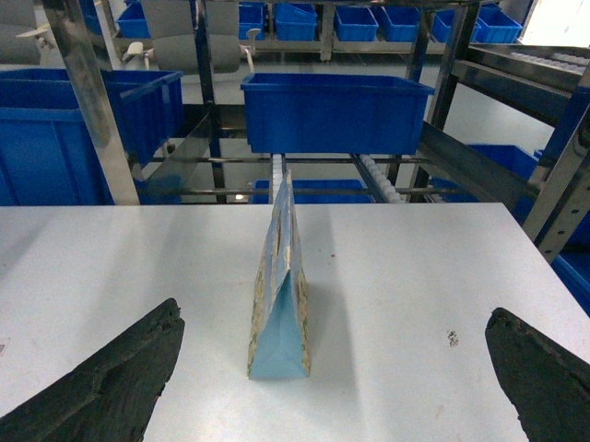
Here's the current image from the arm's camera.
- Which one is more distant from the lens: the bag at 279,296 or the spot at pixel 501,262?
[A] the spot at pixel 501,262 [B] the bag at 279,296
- A
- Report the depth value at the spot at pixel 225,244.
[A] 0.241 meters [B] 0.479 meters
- B
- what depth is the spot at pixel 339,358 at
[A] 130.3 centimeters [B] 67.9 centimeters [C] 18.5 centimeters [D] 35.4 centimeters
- D
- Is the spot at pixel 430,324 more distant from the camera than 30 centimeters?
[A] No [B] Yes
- B
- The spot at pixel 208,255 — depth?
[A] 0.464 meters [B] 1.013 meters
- A
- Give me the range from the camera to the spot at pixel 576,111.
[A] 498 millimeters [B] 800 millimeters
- A
